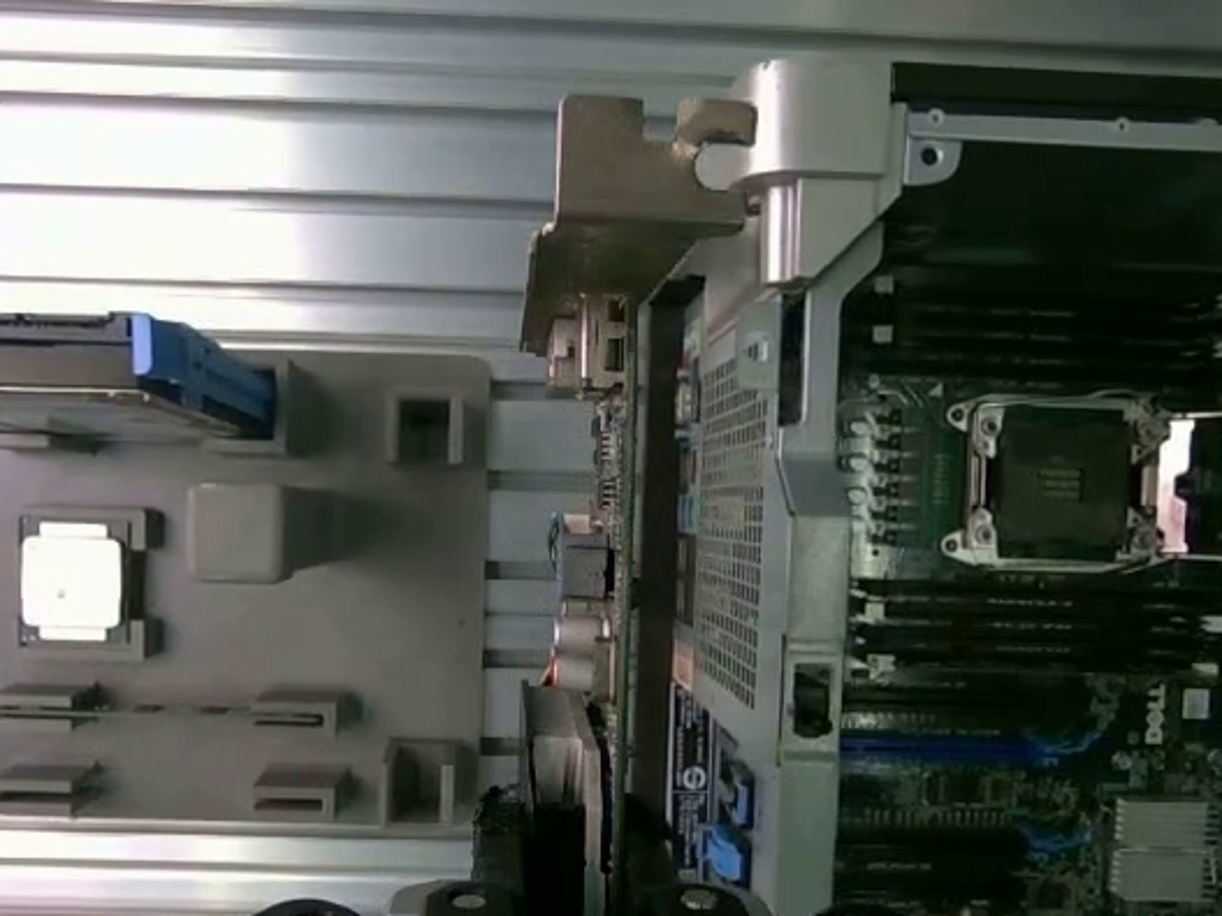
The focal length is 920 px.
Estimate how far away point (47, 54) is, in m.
0.396
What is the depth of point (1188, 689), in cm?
39.5
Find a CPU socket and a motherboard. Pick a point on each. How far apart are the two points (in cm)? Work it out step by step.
CPU socket: at (1060, 478), depth ≈ 38.8 cm
Motherboard: at (1053, 432), depth ≈ 38.7 cm
Difference across the image ≈ 2.0 cm
Depth difference = 38.8 - 38.7 = 0.1 cm
Distance = √(difference across the image² + depth difference²) = √(2.0² + 0.1²) = 2.0 cm
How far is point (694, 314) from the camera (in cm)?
36.3
